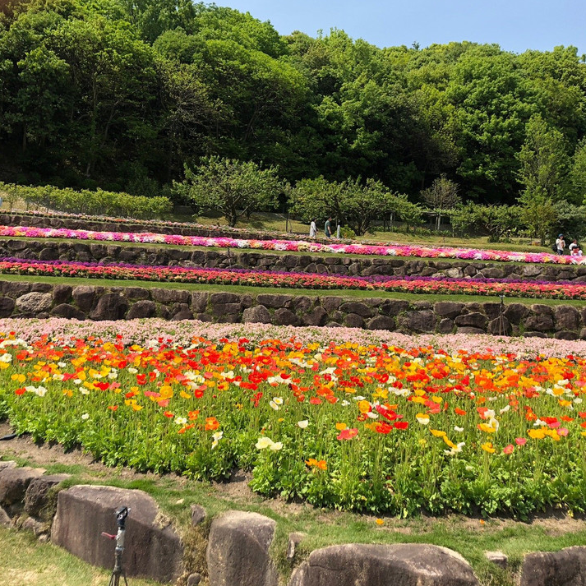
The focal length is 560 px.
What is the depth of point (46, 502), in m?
3.24
